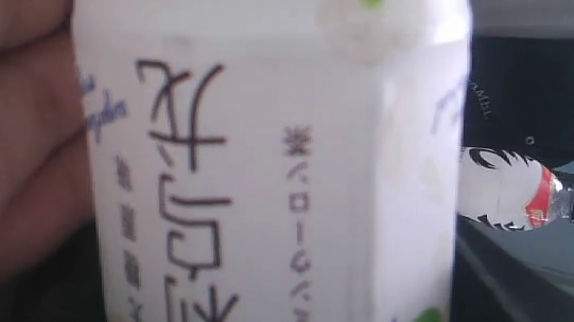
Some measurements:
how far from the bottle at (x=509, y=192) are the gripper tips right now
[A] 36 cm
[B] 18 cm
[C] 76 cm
A
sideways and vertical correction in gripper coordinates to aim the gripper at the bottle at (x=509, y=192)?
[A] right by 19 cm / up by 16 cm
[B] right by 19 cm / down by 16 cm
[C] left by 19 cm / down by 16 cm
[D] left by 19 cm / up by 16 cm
B
